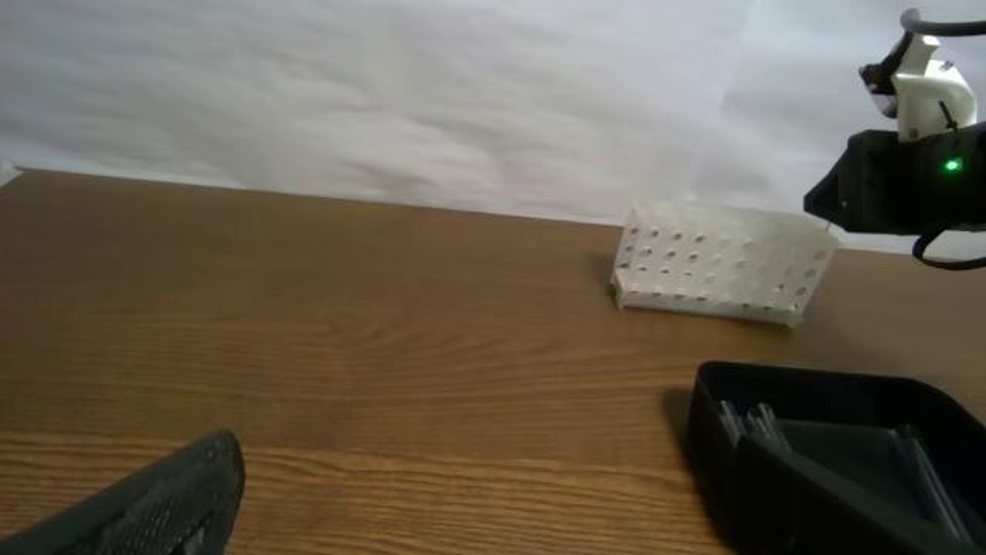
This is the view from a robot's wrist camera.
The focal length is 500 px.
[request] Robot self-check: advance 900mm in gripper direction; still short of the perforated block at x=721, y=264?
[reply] no
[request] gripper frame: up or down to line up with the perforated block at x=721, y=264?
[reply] down
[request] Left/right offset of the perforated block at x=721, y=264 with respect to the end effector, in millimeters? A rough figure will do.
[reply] 211mm to the right
